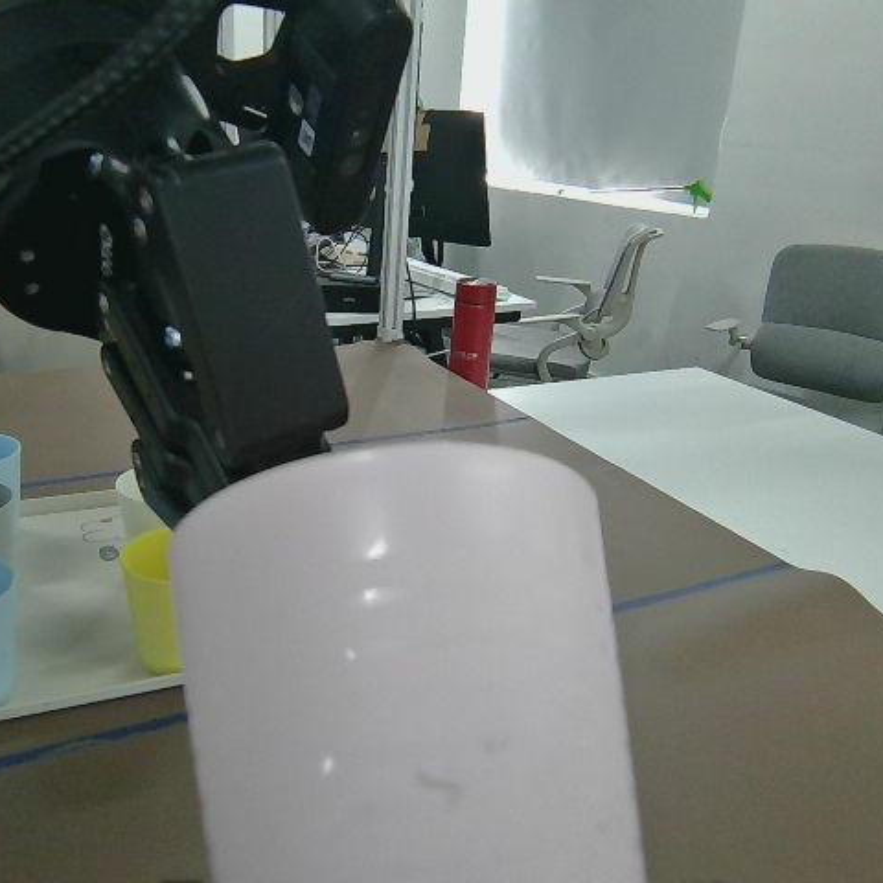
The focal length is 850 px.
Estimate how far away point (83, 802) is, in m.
0.477
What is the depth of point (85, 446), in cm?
96.2
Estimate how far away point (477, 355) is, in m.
1.330
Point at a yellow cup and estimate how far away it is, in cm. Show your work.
Pixel: (144, 556)
Opposite edges: (145, 533), (155, 675)
Apparent size = √((155 - 145)² + (675 - 533)²) = 142 px
Real size ≈ 9.6 cm
Distance from the camera = focal length · real size / apparent size = 850 · 9.6 / 142 = 57.5 cm
